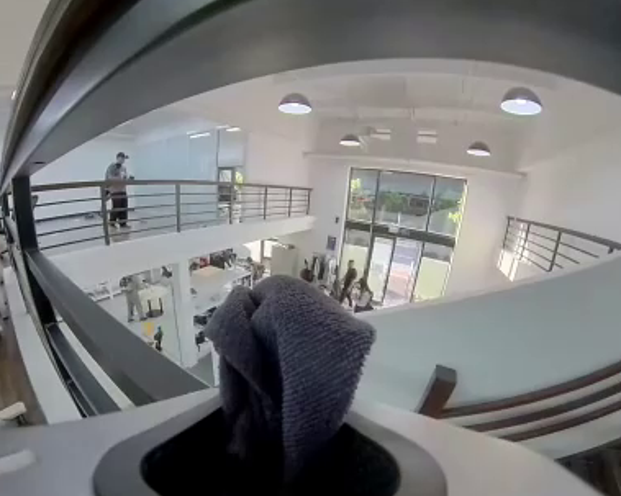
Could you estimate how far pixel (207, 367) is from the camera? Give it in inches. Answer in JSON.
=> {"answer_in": 171.1}
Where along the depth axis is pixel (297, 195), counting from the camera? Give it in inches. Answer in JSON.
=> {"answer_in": 297.7}
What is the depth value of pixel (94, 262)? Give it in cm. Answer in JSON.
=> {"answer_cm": 240.7}
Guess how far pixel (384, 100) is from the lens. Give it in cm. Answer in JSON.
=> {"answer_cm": 544.7}
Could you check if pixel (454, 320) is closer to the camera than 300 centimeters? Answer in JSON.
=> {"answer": true}
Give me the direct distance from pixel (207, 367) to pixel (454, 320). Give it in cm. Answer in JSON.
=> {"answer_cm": 463.3}
